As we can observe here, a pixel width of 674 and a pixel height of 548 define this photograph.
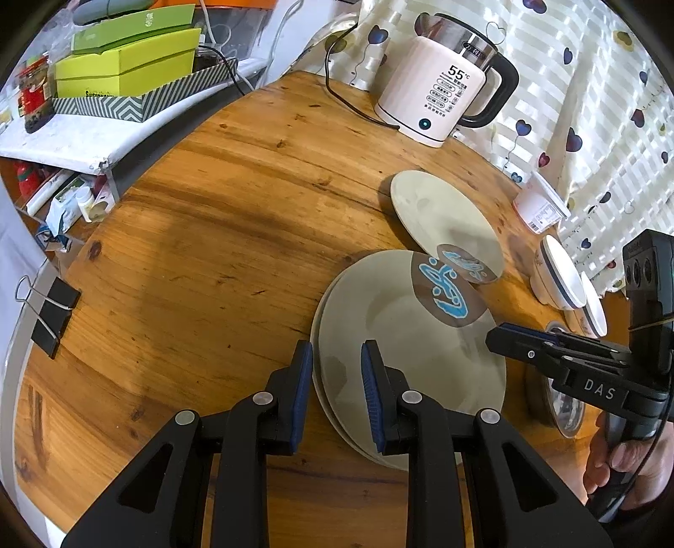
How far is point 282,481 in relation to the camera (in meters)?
0.11

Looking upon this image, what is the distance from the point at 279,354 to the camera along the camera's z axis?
143 mm

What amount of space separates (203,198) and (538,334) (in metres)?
0.27

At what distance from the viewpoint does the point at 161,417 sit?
0.331 ft

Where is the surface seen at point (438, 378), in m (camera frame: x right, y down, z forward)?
(0.069, 0.064, 0.155)

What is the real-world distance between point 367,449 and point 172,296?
0.463 ft

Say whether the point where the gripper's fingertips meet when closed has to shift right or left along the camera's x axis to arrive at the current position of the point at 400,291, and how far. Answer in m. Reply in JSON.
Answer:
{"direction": "right", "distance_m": 0.045}

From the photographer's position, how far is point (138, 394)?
10.1 cm

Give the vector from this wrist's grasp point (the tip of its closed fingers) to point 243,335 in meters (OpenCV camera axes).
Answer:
(-0.052, -0.005, 0.010)

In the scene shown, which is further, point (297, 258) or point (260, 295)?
point (297, 258)

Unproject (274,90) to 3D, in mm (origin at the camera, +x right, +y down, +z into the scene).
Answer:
(-95, -304, 319)

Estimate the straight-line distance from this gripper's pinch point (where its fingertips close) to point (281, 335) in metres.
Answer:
0.04

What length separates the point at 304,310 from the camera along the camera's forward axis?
16.1 cm

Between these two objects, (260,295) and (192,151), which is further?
(192,151)

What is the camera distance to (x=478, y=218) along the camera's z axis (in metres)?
0.28

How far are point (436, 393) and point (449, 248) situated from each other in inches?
5.48

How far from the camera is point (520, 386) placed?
194mm

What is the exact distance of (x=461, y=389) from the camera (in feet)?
0.50

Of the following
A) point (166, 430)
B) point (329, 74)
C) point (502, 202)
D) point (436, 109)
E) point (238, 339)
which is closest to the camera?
point (166, 430)

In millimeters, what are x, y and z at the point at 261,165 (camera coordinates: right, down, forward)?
(-68, -109, 215)

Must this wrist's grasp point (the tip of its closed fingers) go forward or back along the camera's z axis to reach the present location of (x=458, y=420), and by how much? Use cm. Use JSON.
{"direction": "back", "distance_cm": 6.2}

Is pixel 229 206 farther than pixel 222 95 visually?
No

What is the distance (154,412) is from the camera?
0.10 meters

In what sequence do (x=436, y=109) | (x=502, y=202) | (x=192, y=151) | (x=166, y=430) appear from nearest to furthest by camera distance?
1. (x=166, y=430)
2. (x=192, y=151)
3. (x=436, y=109)
4. (x=502, y=202)

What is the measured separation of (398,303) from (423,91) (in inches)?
13.89

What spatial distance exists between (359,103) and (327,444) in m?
0.50

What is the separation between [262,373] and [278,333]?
26mm
